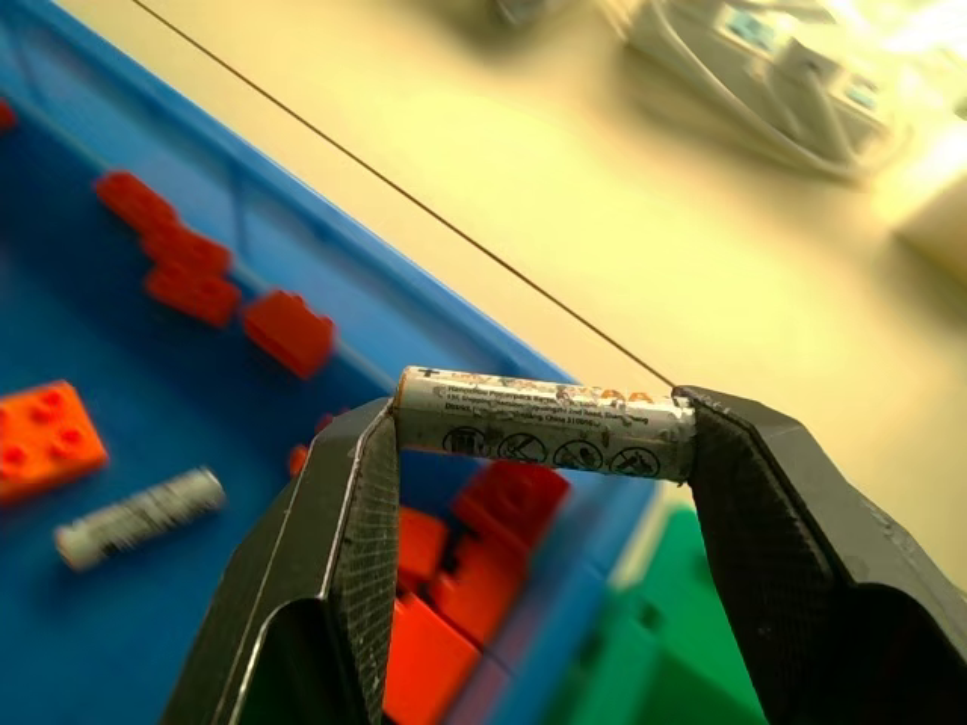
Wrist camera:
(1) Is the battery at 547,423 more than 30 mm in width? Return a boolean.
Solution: False
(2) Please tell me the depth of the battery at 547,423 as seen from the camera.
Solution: 96 mm.
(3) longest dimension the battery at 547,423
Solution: 48 mm.
